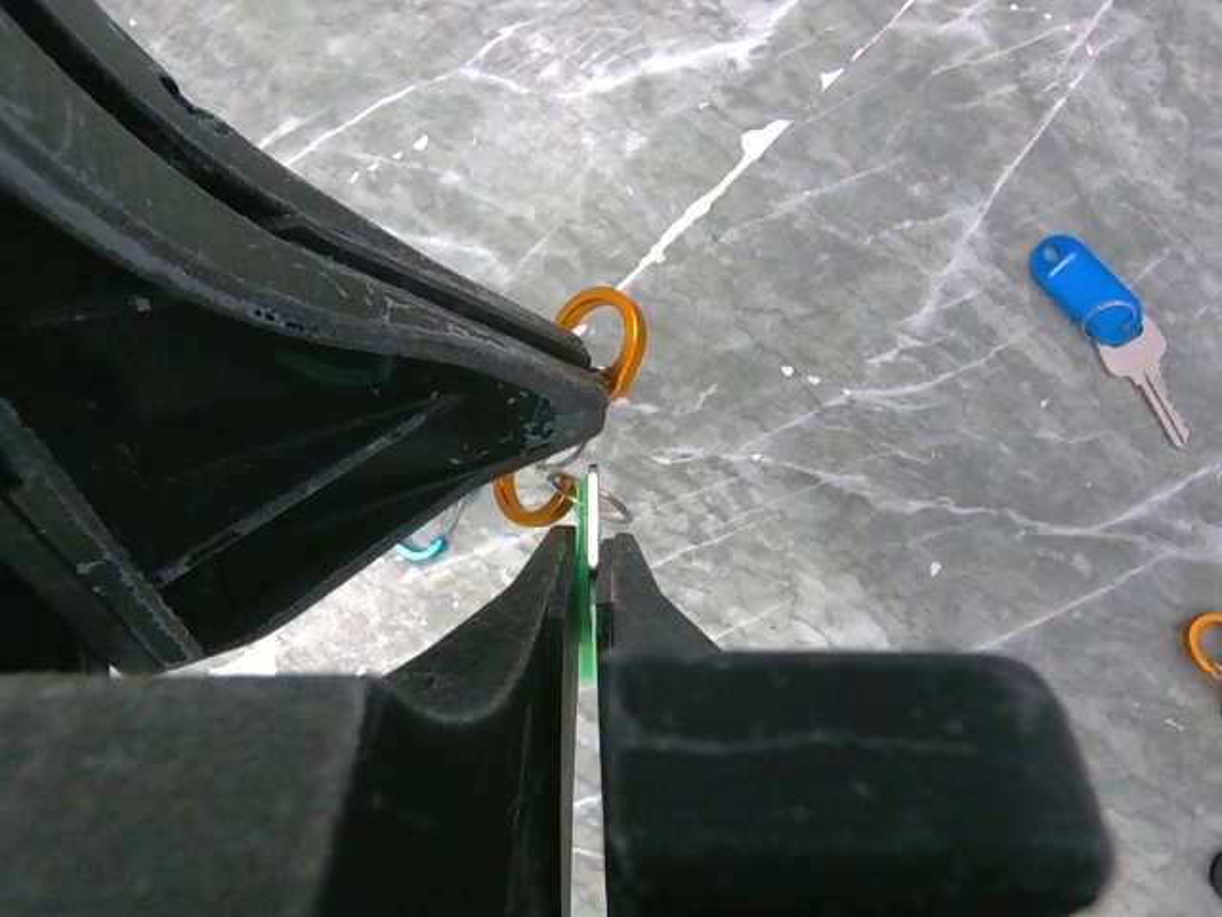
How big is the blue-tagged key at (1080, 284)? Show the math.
True size ~ 5.0 cm
Endpoints: (1039, 243), (1134, 338)
Size in pixels = sqrt((1134 - 1039)**2 + (338 - 243)**2) = 134 px
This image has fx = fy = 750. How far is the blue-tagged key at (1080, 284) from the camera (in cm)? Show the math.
Distance = focal length * true size / size in pixels = 750 * 5.0 / 134 = 28.0 cm
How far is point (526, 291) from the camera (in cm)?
29.8
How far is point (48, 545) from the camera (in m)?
0.083
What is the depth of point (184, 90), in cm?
31.0
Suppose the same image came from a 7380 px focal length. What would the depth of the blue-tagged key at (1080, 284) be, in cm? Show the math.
Distance = focal length * true size / size in pixels = 7380 * 5.0 / 134 = 275.4 cm
